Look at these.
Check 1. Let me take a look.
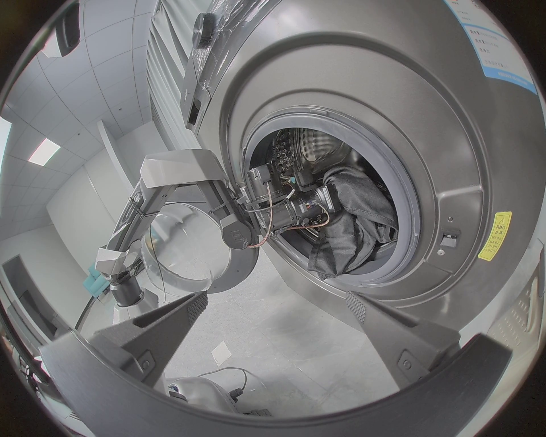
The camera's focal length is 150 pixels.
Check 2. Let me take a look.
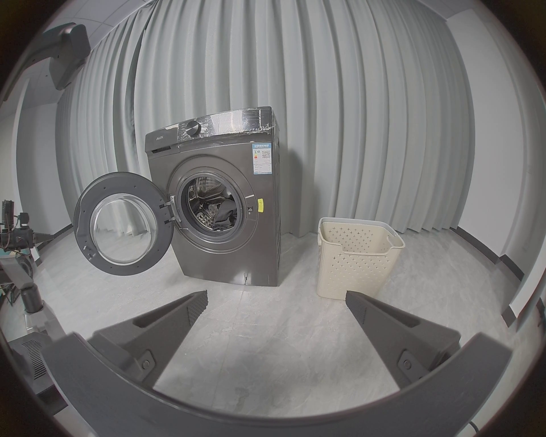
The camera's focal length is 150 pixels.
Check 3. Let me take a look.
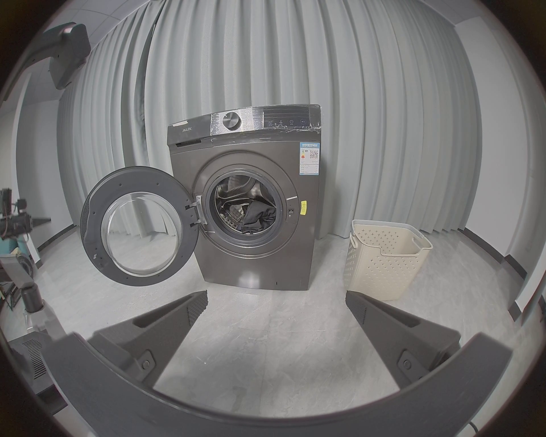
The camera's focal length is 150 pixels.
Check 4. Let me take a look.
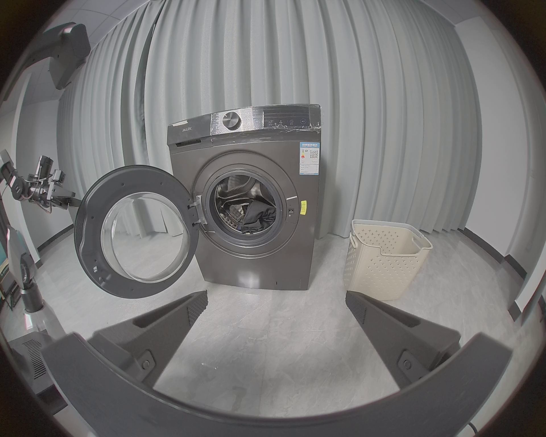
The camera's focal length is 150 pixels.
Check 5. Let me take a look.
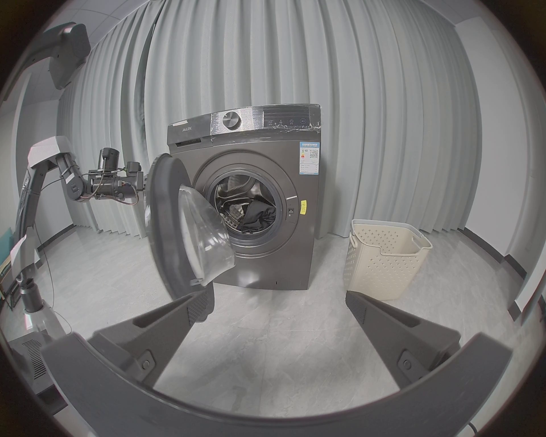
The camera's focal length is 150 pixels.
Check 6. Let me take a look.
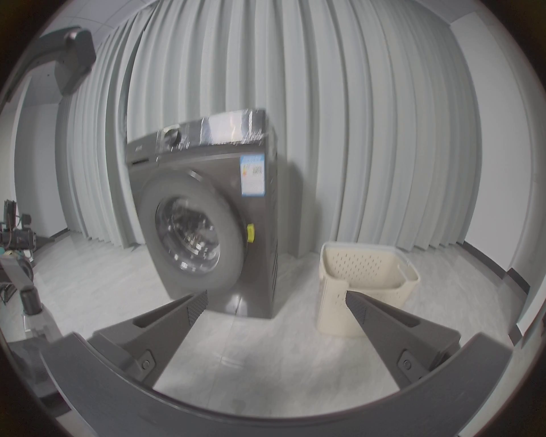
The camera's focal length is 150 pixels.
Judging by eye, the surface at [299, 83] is 70.7 cm from the camera.
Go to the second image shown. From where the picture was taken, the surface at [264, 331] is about 54.2 cm away.
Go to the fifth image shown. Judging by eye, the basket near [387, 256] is 51.4 cm from the camera.
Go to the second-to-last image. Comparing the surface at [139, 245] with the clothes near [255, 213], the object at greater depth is the surface at [139, 245].
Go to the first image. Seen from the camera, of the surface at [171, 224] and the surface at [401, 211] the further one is the surface at [171, 224].
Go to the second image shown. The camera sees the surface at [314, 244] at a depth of 114.8 cm.
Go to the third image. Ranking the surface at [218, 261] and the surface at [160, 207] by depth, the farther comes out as the surface at [218, 261].
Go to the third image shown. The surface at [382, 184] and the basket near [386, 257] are 76.5 cm apart.
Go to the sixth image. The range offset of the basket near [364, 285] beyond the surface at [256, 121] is 30.2 cm.
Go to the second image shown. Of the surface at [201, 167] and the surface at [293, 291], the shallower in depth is the surface at [201, 167].
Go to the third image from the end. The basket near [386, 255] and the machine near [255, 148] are 65.5 cm apart.
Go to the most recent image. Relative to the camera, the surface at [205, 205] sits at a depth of 43.9 cm.
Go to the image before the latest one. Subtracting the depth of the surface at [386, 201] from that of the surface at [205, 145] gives -56.7 cm.
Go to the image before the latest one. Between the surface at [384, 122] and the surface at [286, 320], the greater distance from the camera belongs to the surface at [384, 122].
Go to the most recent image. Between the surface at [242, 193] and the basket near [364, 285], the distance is 74.0 cm.
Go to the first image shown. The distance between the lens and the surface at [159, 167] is 20.4 cm.
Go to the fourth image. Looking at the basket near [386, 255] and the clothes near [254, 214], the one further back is the clothes.
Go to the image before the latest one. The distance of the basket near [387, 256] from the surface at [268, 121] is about 68.3 cm.
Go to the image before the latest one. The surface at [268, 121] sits 43.0 cm from the camera.
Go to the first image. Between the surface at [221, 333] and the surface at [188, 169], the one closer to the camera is the surface at [188, 169].
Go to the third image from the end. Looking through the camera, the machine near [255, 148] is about 47.4 cm away.
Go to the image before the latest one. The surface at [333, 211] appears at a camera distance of 116.6 cm.
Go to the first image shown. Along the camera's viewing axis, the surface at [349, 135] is 11.4 cm out.
